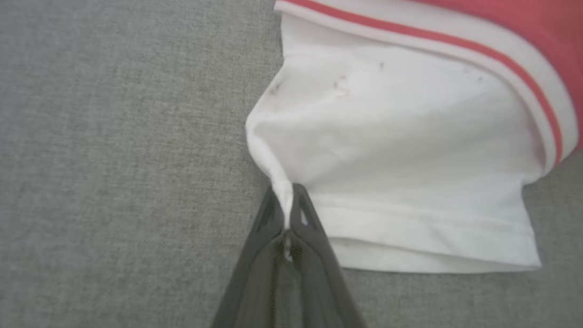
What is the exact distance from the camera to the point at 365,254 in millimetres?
100

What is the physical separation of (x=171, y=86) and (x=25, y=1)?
0.286 ft

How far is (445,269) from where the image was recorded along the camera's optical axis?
4.04 inches

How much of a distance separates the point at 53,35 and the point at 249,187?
0.11 meters

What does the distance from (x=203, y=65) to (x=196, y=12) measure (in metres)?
0.03

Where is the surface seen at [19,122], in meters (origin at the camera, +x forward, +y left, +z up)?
(0.092, 0.102, 0.016)

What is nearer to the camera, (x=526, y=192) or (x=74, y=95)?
(x=74, y=95)

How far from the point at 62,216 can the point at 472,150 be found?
0.16 m

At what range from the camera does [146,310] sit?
0.268ft

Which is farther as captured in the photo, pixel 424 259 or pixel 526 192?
pixel 526 192

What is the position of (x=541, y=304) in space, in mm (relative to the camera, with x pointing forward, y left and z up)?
(109, -110, -62)

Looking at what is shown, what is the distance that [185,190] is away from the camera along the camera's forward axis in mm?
95

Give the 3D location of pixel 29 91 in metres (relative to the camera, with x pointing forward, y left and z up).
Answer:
(0.096, 0.103, 0.029)

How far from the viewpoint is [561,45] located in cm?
9.2

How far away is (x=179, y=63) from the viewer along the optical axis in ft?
0.37

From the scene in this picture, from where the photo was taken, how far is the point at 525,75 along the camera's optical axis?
9.5cm

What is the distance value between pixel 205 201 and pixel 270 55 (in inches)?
2.90

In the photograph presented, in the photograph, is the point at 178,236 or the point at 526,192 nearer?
the point at 178,236

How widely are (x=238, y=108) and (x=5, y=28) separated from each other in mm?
111

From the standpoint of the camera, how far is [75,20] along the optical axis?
112mm

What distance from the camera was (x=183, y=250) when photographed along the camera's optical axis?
89 mm
